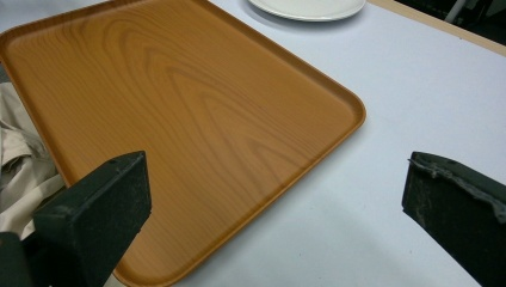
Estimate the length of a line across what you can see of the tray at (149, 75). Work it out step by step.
Actual span ≈ 26.7 cm
Edge pixels: (61, 173), (287, 51)
Span in the image = sqrt((287 - 61)^2 + (173 - 51)^2) = 257 px
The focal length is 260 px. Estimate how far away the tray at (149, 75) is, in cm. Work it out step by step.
Distance from the camera = focal length * actual span / span in the image = 260 * 26.7 / 257 = 27.0 cm
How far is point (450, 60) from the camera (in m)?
0.345
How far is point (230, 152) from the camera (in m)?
0.236
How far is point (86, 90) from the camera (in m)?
0.278
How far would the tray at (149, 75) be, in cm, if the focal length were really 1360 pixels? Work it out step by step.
Distance from the camera = focal length * actual span / span in the image = 1360 * 26.7 / 257 = 141.3 cm
